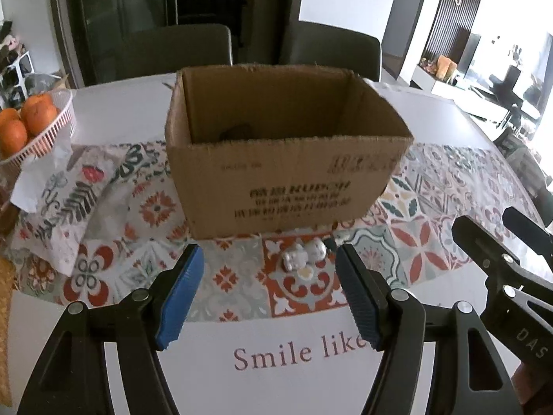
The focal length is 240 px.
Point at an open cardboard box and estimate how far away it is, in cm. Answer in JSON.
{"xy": [288, 151], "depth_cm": 18.7}
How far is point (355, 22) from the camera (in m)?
1.19
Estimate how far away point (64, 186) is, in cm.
23.3
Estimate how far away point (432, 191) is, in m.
0.38
